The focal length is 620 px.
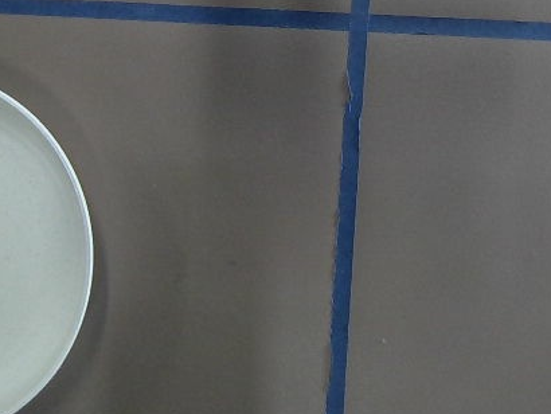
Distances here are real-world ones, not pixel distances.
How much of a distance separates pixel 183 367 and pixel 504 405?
0.590 ft

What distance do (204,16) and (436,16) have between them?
130 millimetres

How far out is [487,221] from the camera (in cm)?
34.1

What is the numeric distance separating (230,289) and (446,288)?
0.121 m

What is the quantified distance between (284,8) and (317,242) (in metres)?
0.133

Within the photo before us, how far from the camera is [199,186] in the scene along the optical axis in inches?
13.95

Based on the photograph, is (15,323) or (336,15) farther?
(15,323)

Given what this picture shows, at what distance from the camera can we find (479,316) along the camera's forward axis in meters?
0.345

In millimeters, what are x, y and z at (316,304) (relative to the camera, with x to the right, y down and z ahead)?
(23, 54, 353)

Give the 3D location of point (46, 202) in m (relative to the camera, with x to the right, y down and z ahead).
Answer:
(-0.130, -0.003, 0.358)

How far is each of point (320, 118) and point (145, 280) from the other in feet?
0.443

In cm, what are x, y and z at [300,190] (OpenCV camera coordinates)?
(1.4, -1.0, 34.9)

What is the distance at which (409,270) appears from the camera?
347 mm

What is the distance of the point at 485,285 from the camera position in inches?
13.54

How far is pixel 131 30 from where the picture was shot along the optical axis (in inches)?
13.88

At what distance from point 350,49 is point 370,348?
0.168 m

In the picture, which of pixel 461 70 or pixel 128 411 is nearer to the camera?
pixel 461 70

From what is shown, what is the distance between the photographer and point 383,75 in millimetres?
341

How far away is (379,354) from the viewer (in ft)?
1.153

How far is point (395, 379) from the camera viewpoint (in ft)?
1.153
